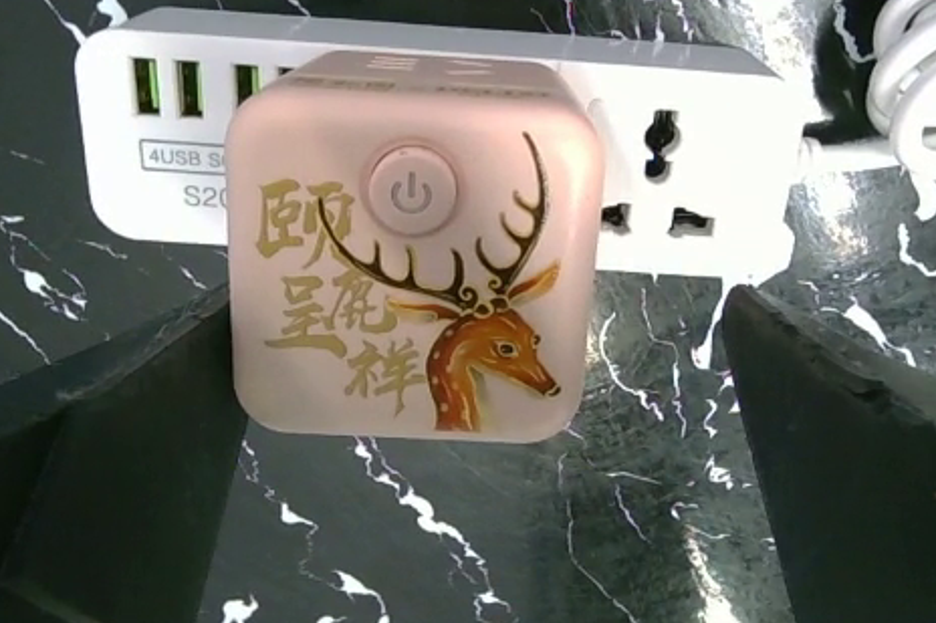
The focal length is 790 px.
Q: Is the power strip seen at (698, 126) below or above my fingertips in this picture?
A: above
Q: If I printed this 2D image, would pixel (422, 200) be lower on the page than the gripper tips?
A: no
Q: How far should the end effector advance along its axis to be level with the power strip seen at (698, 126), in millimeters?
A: 42 millimeters
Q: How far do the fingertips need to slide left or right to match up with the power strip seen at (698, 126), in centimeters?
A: right by 4.3 centimeters
